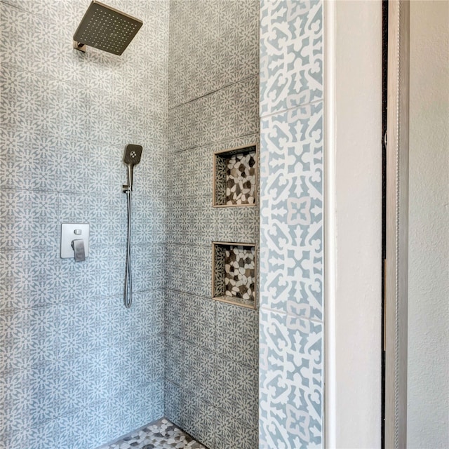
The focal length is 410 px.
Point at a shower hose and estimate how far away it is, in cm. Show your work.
Pixel: (128, 272)
Edges: (128, 307), (129, 186)
Size in the image = √((129 − 128)² + (307 − 186)²) = 121 px
Real size ≈ 63.9 cm
Depth = focal length × real size ÷ size in the image = 410 × 63.9 ÷ 121 = 216.5 cm
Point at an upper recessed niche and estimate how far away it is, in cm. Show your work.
Pixel: (235, 177)
Edges: (231, 205), (240, 147)
Size in the image = √((240 − 231)² + (205 − 147)²) = 59 px
Real size ≈ 30.0 cm
Depth = focal length × real size ÷ size in the image = 410 × 30.0 ÷ 59 = 208.5 cm
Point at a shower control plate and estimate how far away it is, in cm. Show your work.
Pixel: (72, 236)
Edges: (65, 258), (80, 223)
Size in the image = √((80 − 65)² + (258 − 223)²) = 38 px
Real size ≈ 18.4 cm
Depth = focal length × real size ÷ size in the image = 410 × 18.4 ÷ 38 = 198.5 cm
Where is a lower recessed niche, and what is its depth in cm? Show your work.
Pixel: (234, 273)
Edges: (230, 243), (239, 304)
Size in the image = √((239 − 230)² + (304 − 243)²) = 62 px
Real size ≈ 31.6 cm
Depth = focal length × real size ÷ size in the image = 410 × 31.6 ÷ 62 = 209.0 cm
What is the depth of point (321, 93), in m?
0.981
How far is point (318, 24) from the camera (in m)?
0.985
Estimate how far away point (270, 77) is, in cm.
105.2
